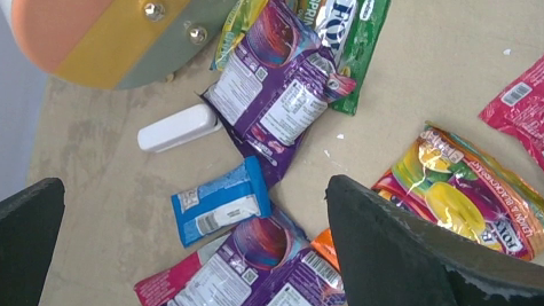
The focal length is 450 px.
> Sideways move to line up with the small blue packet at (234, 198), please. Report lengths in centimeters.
Roughly 2.5 centimeters right for the small blue packet at (234, 198).
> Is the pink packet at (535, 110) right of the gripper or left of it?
I'd say right.
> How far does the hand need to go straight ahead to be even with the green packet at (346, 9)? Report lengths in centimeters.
30.0 centimeters more.
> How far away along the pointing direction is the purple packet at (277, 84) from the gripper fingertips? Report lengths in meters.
0.237 meters in the pointing direction.
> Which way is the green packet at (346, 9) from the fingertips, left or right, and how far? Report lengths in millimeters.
Just about 140 millimeters right.
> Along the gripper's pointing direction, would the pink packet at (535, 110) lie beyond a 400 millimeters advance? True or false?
false
